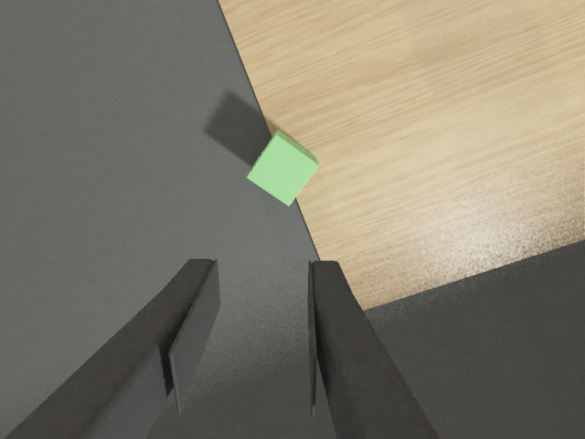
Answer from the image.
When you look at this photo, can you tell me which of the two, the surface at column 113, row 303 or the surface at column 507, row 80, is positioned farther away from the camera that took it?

The surface at column 113, row 303

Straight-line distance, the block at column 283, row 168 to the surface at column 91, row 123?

16.9 centimeters

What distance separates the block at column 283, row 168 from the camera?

26.3 centimeters

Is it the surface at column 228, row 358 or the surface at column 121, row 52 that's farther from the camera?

The surface at column 228, row 358

